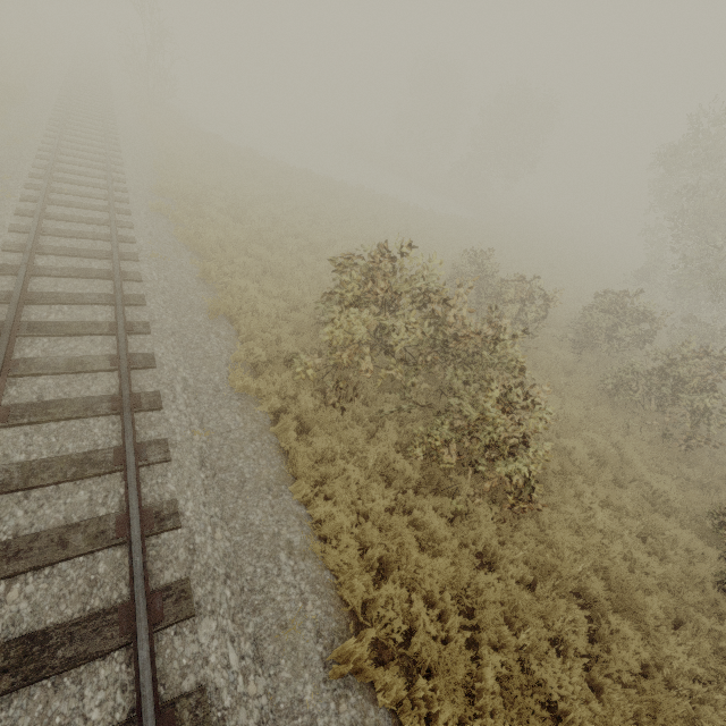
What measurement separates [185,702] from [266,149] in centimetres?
3441

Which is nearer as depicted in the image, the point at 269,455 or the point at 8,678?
the point at 8,678

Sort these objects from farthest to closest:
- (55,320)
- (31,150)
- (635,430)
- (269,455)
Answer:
(31,150) > (635,430) > (55,320) > (269,455)

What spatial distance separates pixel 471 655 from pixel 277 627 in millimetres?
2642

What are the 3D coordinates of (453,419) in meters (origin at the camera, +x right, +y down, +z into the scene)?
(1.79, 1.11, 7.19)

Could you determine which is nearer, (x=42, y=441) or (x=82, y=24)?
(x=42, y=441)

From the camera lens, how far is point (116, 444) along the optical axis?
5.17m

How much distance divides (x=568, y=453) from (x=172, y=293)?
1047 cm

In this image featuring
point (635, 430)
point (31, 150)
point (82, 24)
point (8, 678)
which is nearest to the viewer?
point (8, 678)

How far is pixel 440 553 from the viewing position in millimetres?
5789

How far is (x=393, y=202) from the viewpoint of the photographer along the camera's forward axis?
2606 cm

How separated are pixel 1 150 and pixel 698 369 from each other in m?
22.7

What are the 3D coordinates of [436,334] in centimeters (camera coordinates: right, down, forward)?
(165, -65, 819)

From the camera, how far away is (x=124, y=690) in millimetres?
3332

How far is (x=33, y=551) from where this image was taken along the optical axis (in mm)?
3873

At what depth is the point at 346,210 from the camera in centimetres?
1975

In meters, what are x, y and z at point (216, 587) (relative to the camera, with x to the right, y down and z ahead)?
(-1.70, 2.60, 4.21)

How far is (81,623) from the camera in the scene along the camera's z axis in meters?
3.55

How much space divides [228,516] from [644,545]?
824 cm

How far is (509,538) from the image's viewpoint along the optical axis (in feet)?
20.8

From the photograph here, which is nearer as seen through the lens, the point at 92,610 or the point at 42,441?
the point at 92,610

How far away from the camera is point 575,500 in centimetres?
745

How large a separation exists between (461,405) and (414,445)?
116 cm
